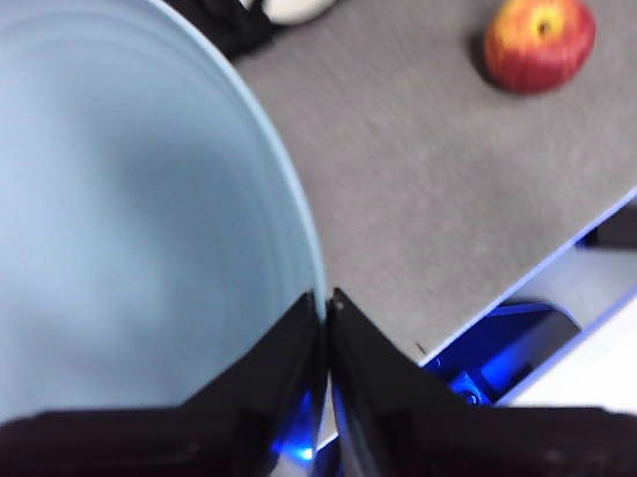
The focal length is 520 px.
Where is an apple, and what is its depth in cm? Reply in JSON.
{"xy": [540, 36], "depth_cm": 35.7}
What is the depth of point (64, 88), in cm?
17.6
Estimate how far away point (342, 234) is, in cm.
38.1
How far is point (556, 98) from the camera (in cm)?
41.2
